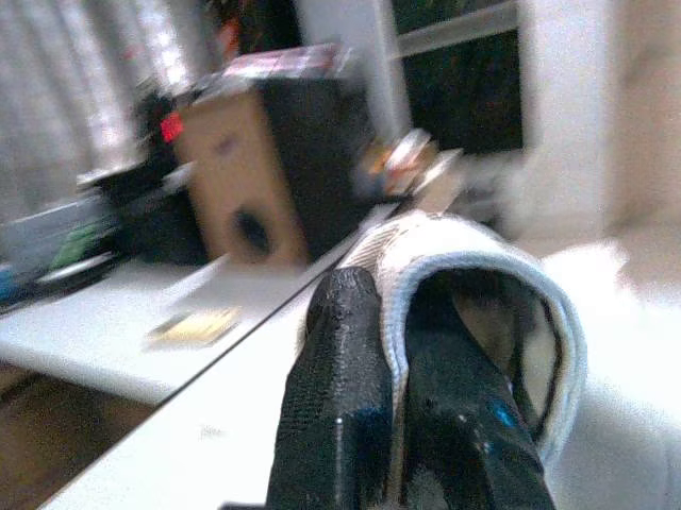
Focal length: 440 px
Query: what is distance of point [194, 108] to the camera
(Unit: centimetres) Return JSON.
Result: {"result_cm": 83.5}
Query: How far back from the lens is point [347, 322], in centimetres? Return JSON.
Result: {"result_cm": 6.8}
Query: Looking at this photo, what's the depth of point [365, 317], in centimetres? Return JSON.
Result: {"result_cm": 7.0}
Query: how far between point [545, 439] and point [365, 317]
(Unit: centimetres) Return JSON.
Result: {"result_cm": 3.7}
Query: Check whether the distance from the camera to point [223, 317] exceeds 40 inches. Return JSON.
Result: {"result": false}
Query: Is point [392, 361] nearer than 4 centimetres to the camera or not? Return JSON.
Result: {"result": false}
